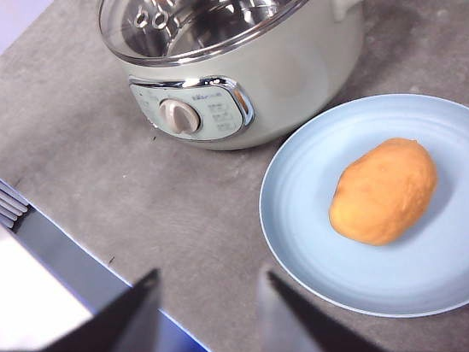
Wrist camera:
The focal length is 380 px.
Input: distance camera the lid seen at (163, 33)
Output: 44 cm
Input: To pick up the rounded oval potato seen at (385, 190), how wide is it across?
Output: 6 cm
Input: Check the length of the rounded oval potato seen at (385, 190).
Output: 9 cm
